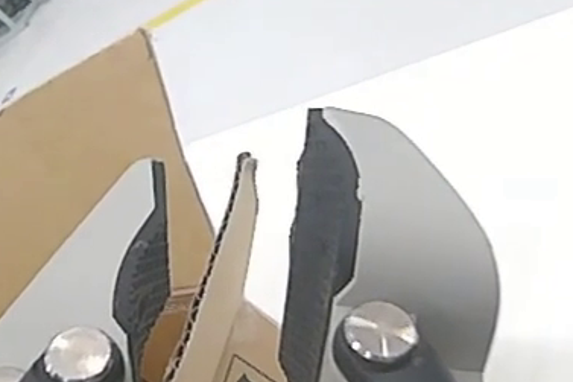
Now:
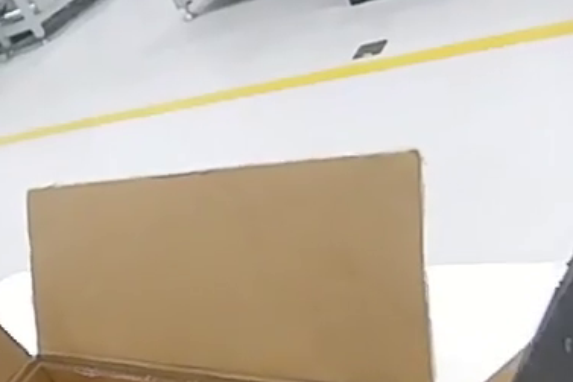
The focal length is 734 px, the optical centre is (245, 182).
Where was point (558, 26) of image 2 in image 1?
out of view
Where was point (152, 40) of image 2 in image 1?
out of view
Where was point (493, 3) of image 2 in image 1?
out of view
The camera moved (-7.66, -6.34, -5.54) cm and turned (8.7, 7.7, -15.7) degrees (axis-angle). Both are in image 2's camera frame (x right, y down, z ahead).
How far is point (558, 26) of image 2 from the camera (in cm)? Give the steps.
In image 1: out of view, so can't triangulate
Depth ≈ 221.2 cm
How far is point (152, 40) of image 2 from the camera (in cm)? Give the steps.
In image 1: out of view, so can't triangulate
Depth ≈ 386.9 cm
